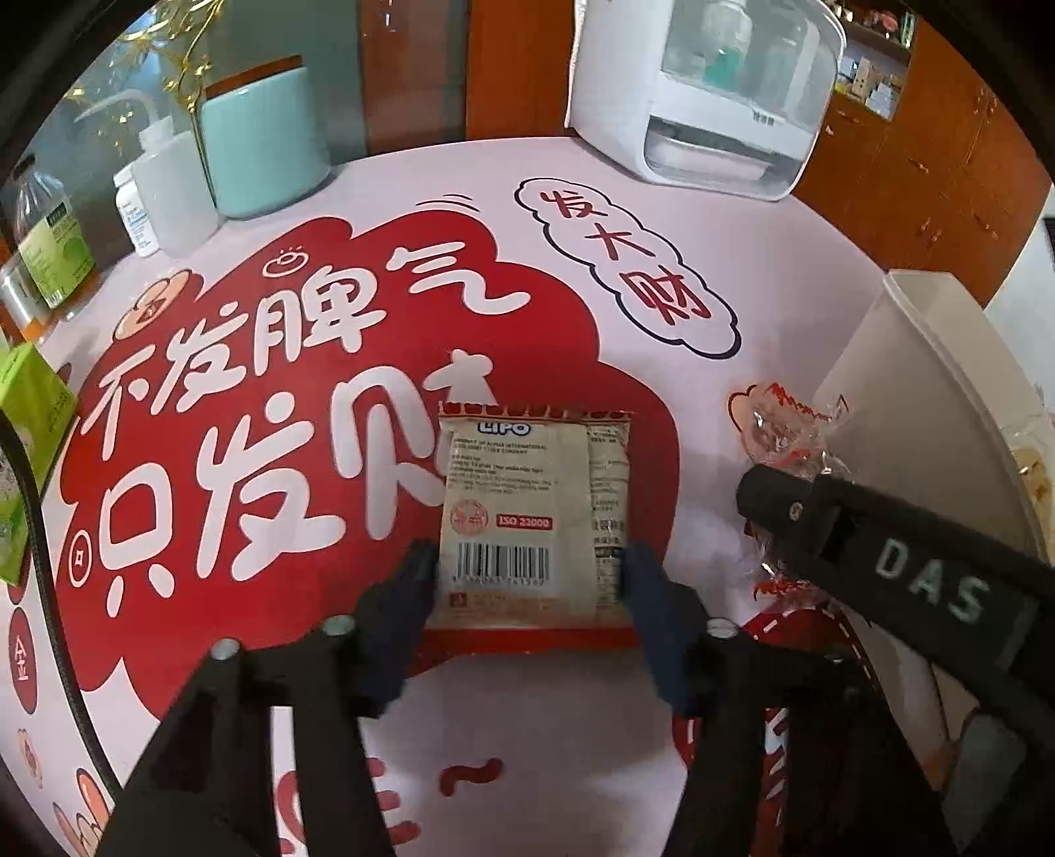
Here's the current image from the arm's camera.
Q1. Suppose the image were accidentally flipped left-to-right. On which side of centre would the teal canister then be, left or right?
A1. right

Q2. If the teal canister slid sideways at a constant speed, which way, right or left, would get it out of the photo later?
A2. right

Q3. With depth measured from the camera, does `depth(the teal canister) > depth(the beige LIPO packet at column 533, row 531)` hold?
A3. yes

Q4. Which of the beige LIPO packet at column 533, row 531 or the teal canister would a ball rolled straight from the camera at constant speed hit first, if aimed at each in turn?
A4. the beige LIPO packet

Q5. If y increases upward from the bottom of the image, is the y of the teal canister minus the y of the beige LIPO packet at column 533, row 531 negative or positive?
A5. positive

